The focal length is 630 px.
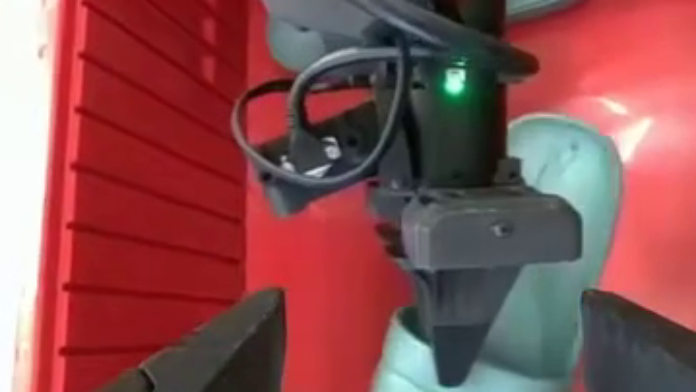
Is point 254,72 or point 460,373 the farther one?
point 254,72

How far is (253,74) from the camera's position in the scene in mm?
546

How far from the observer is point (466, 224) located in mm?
200

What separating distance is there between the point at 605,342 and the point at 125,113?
0.362 m

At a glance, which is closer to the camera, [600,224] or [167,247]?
[600,224]

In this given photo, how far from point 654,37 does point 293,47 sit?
27.1 cm

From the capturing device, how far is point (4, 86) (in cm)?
204.4

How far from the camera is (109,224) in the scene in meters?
0.376

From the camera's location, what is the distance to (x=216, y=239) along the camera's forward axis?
0.477 metres

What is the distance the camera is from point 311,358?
47.8cm

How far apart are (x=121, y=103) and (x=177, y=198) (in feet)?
0.246

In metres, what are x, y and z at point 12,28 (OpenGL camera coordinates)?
(-1.078, 0.540, -2.094)

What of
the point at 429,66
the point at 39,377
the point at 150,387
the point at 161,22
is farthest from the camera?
the point at 161,22

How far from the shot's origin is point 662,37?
0.441 meters

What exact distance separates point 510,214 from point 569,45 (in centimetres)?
30.7

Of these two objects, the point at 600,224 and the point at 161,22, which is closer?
the point at 600,224

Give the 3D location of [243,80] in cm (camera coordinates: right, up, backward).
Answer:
(-8.8, 9.7, -54.0)

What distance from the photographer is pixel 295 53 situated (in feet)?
1.654

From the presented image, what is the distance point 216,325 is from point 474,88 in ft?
0.575

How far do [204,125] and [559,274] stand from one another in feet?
0.987

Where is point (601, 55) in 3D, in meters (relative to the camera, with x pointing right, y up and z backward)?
(0.187, 0.103, -0.452)

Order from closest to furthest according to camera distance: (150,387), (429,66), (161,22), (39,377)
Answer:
(150,387), (429,66), (39,377), (161,22)

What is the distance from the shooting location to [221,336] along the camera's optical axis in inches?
3.30
